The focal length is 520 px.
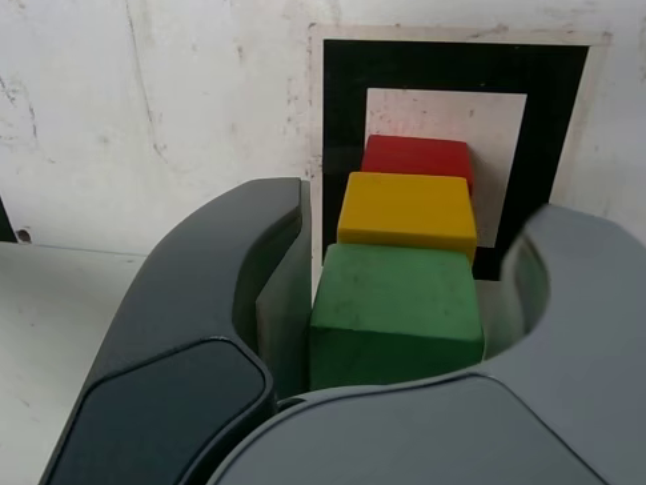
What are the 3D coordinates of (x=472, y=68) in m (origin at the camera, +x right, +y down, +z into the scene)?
(0.056, -0.066, 0.202)

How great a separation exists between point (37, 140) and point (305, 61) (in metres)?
0.136

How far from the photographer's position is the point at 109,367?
0.072m

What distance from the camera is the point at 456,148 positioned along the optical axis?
210 millimetres

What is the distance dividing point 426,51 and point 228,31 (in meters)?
0.078

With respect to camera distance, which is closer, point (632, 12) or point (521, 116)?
point (632, 12)

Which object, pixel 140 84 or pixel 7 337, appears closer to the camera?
pixel 140 84

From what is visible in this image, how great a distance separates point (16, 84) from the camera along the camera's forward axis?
227mm

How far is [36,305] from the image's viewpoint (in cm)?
30.0

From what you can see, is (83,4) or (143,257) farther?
(143,257)

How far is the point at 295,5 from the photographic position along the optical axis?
0.646 ft

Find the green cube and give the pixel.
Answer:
[393, 313]

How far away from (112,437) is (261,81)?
6.93 inches

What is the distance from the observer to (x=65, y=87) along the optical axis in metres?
0.225

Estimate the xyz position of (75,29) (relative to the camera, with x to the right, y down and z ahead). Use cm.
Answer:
(-10.3, -8.9, 21.1)

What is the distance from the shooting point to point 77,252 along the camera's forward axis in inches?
10.79

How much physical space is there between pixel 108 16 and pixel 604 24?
18.7 cm

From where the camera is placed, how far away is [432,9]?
19.2 centimetres
